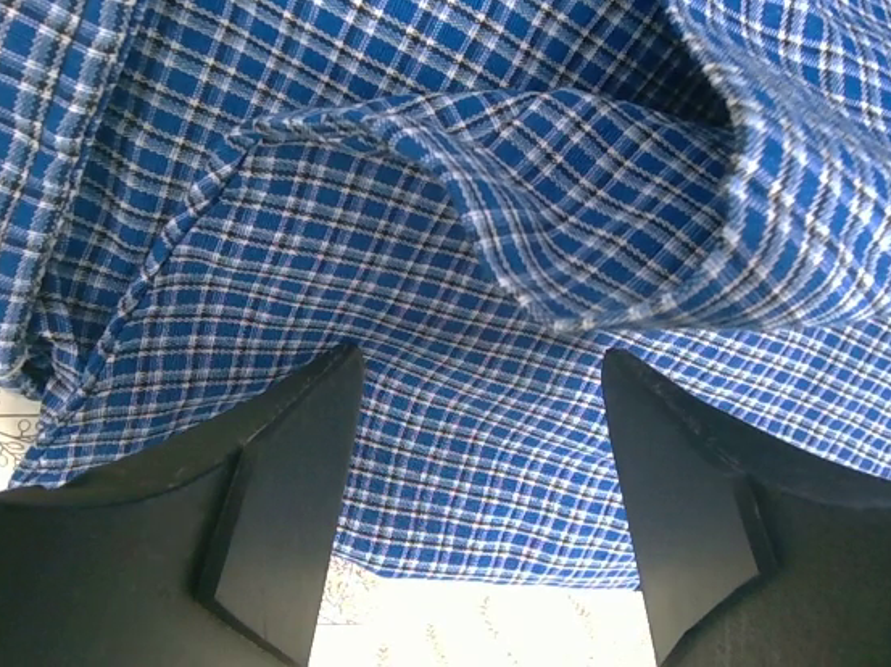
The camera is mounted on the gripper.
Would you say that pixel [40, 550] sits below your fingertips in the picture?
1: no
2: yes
2
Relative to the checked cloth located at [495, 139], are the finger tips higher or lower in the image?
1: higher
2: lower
2
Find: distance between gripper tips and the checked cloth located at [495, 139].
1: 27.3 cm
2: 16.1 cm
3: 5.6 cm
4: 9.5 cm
3
